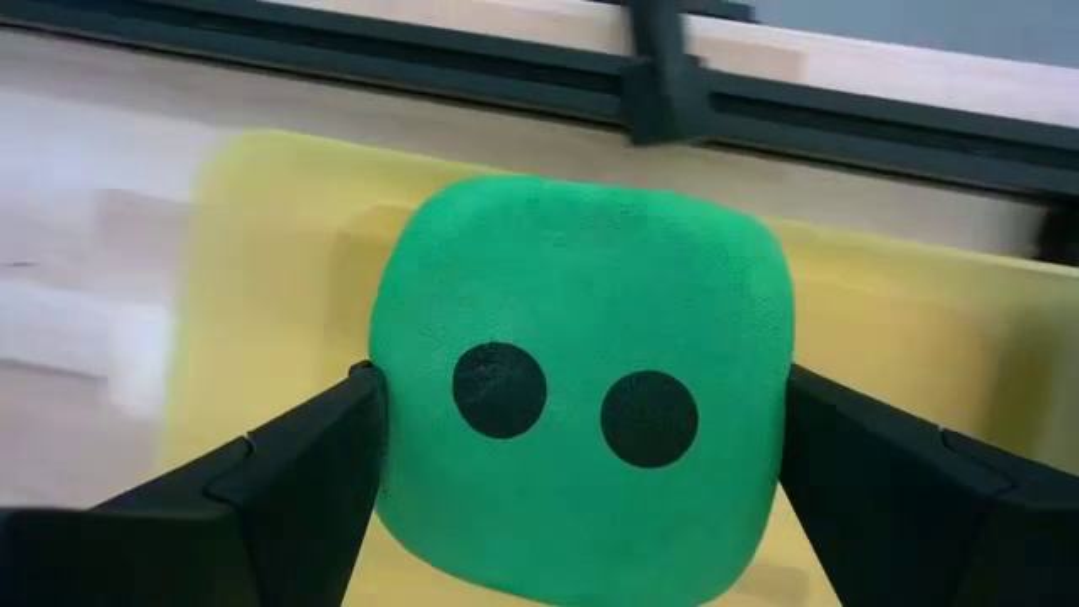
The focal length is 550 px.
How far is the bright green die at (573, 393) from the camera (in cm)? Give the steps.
Actual size ≈ 7.1 cm
Edge pixels: (386, 373), (783, 417)
Size in the image = √((783 - 386)² + (417 - 373)²) = 399 px
Depth = focal length · actual size / size in the image = 550 · 7.1 / 399 = 9.8 cm
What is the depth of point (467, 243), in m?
0.099
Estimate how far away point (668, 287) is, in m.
0.094
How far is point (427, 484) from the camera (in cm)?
10.1
